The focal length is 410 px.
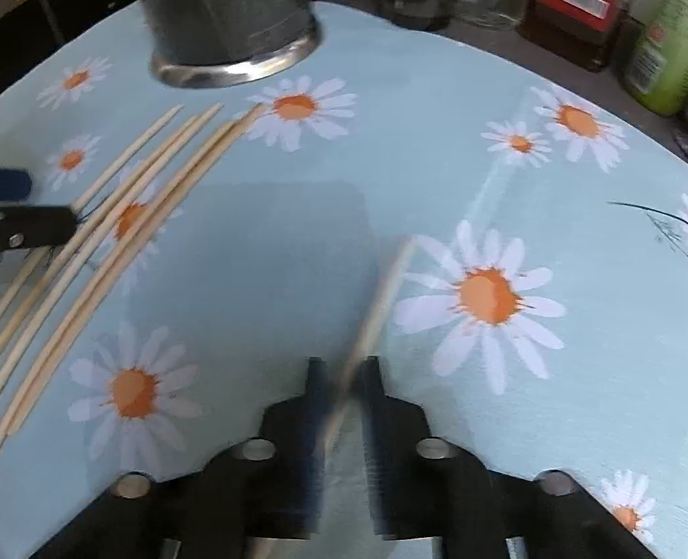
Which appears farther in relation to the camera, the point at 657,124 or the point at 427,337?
the point at 657,124

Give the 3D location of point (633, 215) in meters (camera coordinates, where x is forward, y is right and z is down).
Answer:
(0.165, 0.145, -0.031)

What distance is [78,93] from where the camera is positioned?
0.711 ft

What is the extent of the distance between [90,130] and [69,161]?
25 millimetres

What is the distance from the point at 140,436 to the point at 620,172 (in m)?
0.252

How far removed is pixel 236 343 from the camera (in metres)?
0.136

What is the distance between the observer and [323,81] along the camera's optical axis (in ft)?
0.680

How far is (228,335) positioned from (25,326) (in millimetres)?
98

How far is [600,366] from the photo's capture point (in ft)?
0.429

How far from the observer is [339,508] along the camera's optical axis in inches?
4.36

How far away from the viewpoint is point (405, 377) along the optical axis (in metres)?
0.131

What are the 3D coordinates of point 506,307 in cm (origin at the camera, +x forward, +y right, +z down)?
(14.3, 6.0, 1.1)

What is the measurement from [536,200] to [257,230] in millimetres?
123

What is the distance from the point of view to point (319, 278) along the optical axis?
0.488 feet

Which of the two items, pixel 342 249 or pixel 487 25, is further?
pixel 487 25

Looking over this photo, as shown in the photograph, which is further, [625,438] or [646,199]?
[646,199]

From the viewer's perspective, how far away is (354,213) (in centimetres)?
16.2

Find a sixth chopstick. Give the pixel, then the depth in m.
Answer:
(377, 308), 0.143 m
